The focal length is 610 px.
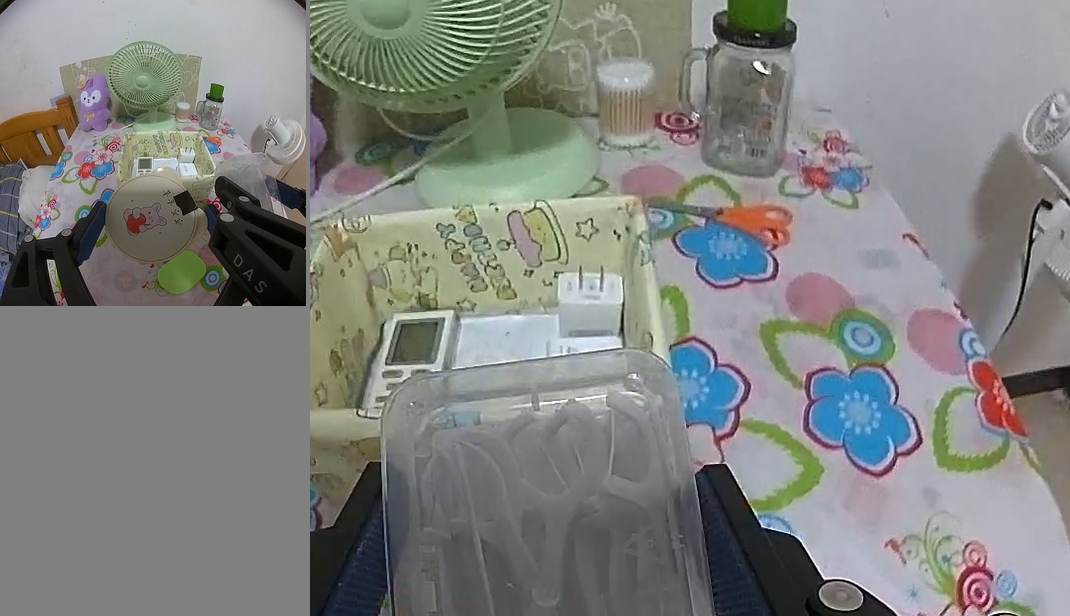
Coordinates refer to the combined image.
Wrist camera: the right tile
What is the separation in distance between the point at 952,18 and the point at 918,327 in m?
0.430

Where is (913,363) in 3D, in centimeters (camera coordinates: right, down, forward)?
(16.1, 3.7, 41.4)

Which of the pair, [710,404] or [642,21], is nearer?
[710,404]

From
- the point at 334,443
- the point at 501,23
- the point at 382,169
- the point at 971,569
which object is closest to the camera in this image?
the point at 334,443

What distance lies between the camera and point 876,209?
53.8 cm

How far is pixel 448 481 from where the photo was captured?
0.353 feet

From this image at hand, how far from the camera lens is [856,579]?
11.90 inches

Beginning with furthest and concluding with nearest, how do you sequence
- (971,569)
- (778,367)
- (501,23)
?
(778,367), (501,23), (971,569)

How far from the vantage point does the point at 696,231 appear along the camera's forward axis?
496 mm

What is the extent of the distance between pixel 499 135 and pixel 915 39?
490mm

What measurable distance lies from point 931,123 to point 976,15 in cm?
15.9

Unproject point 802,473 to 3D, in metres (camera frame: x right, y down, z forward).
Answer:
(0.069, 0.096, 0.347)

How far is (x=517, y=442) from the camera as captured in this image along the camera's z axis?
114mm

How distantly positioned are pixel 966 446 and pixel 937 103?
503mm

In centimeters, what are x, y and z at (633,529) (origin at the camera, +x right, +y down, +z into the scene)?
(-0.9, 4.1, 10.8)

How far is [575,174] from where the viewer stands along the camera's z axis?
52.7cm

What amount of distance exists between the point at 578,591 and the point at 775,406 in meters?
0.288

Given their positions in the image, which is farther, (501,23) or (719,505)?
(501,23)

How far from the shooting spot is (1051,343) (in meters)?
1.205

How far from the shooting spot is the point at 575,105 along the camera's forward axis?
0.626 meters

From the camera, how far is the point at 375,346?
368mm

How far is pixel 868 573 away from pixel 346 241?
0.365m

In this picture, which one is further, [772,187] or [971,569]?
[772,187]
